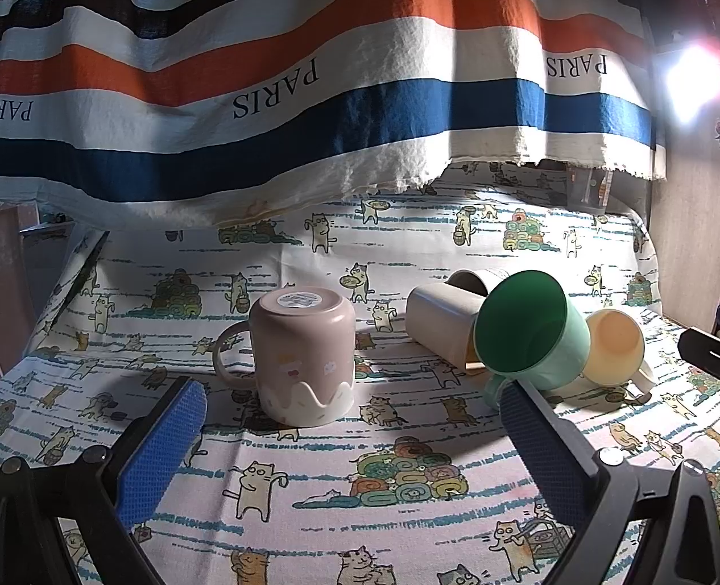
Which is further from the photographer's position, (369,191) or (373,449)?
(369,191)

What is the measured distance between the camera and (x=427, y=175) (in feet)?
1.145

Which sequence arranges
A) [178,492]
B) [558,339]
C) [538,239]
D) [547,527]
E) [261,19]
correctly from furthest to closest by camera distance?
[538,239] > [261,19] > [558,339] > [178,492] > [547,527]

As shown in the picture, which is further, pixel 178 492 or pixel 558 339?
pixel 558 339

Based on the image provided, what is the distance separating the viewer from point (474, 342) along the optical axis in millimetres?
289

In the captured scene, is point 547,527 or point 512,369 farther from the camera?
point 512,369

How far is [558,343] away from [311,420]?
0.193m

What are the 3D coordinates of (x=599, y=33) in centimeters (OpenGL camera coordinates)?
(37.5, 39.1, -32.5)

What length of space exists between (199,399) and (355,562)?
12.7 centimetres

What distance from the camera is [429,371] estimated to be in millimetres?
336

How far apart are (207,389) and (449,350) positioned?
0.773ft

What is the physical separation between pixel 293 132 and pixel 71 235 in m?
0.370

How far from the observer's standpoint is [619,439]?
0.690 ft

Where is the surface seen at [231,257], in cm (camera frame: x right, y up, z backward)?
(-16.7, 4.4, -43.2)

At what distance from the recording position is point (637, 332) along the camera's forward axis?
24.9cm

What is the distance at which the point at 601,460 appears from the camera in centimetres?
6.0

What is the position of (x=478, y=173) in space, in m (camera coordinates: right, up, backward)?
(0.221, 0.219, -0.595)

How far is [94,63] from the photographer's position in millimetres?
267

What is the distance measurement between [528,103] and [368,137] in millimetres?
225

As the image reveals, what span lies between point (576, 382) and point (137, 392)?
0.433m

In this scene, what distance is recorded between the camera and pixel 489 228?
18.34 inches

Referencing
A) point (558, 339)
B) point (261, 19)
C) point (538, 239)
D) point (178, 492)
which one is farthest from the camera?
point (538, 239)

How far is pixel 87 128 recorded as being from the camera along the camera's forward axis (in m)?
0.283
